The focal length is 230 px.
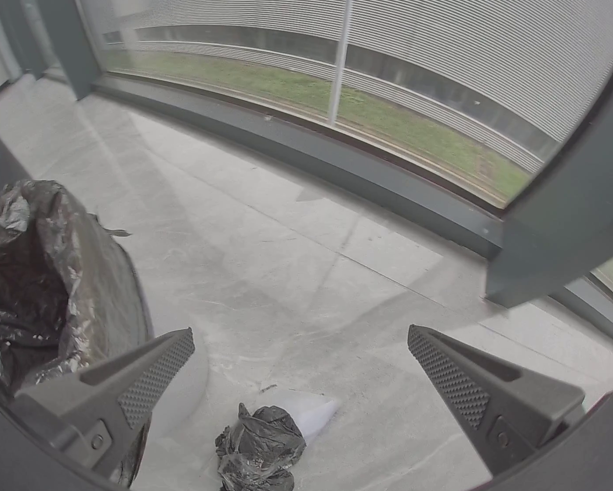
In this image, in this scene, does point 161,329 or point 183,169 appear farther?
point 183,169

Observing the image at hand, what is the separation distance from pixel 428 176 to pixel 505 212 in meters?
0.165

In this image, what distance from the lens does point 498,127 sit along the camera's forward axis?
26.0cm

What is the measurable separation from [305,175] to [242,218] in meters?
0.149

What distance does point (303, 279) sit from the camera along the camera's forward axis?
33.9cm

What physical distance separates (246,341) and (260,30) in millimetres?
519

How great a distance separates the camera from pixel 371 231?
38.3cm

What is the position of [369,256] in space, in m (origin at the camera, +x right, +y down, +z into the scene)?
(0.100, 0.019, 0.361)

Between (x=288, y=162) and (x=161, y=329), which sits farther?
(x=288, y=162)

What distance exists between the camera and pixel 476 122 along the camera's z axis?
0.275 m

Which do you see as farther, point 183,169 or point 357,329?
point 183,169

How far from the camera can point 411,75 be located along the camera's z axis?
27.3 cm

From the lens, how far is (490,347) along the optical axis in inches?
11.89

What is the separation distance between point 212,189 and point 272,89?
243 millimetres

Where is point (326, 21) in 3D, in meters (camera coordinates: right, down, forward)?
(0.036, -0.344, 0.255)

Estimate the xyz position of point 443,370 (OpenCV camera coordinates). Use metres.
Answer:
(0.050, 0.046, 0.072)

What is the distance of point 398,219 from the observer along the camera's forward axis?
15.57 inches

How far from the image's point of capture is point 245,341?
0.296 metres

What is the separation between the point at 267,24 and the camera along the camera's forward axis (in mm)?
289

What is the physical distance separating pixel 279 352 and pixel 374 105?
0.413 m

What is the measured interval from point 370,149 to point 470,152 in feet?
0.599
